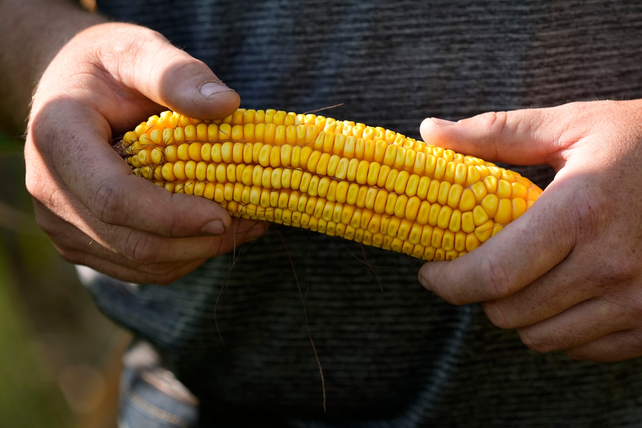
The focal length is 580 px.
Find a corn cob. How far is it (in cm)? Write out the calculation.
Position in the image: (332, 179)
Endpoints: (123, 140), (525, 211)
Span in pixels = sqrt((525 - 123)**2 + (211 - 140)**2) = 408 px
Physical span ~ 17.5 cm
Depth = focal length * physical span / span in pixels = 580 * 17.5 / 408 = 24.9 cm
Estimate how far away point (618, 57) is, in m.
0.292
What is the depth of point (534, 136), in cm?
25.0
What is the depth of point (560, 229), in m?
0.225
